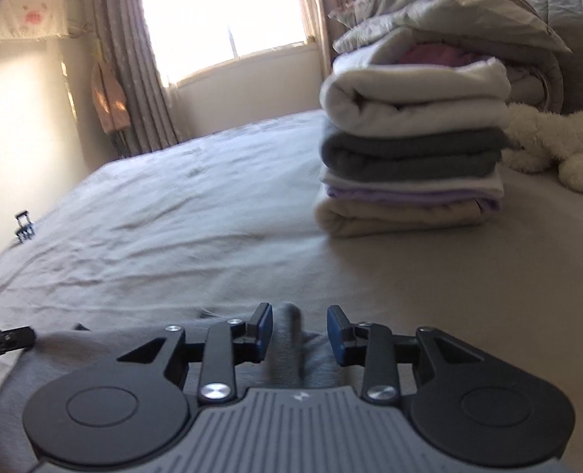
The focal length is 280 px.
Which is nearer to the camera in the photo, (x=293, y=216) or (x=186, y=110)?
(x=293, y=216)

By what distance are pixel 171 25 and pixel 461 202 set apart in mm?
2741

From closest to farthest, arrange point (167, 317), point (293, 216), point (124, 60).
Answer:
point (167, 317) → point (293, 216) → point (124, 60)

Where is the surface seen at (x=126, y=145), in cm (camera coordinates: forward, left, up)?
(216.2, 150.2, 83.0)

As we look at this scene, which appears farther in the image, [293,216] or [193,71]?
[193,71]

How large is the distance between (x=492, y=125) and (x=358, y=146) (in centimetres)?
12.3

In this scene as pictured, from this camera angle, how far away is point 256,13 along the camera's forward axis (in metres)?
1.82

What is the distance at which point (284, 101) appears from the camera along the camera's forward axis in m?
2.12

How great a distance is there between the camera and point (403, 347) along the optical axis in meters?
0.08

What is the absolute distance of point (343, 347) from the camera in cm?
8.9

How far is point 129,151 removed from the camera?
2.20 m

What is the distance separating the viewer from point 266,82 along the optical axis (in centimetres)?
205.0

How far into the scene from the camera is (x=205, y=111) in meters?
2.18

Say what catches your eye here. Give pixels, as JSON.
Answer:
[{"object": "white plush toy", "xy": [555, 142]}, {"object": "grey garment", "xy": [287, 347]}]

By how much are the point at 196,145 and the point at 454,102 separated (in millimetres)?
1137

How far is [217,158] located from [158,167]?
336 mm

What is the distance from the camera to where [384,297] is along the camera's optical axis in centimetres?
20.2

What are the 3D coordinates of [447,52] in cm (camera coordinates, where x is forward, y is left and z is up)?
(36.6, -27.5, 33.2)
